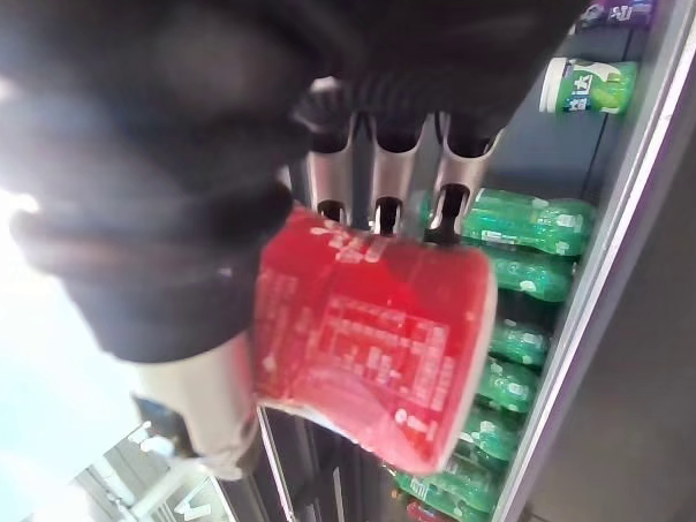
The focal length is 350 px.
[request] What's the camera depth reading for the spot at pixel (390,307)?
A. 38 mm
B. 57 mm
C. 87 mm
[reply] C
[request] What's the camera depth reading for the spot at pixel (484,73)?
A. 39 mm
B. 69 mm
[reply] B
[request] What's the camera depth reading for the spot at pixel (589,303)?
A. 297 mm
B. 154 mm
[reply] A
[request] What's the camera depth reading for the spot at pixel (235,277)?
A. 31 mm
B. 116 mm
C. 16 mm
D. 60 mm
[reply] D
